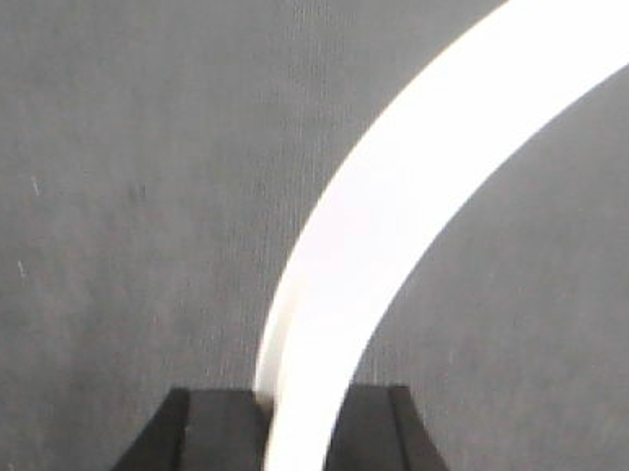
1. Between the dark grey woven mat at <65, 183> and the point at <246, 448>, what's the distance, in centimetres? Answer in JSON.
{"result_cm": 31.2}
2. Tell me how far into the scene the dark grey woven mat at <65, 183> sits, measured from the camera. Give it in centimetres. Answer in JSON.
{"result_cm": 38.0}
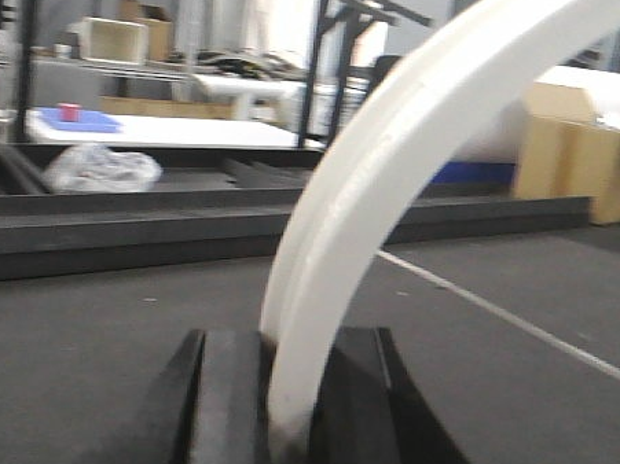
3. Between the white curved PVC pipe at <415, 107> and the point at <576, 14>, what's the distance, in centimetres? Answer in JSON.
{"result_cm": 2.4}
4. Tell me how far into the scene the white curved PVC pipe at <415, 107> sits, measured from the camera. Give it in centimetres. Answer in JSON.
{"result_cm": 9.8}
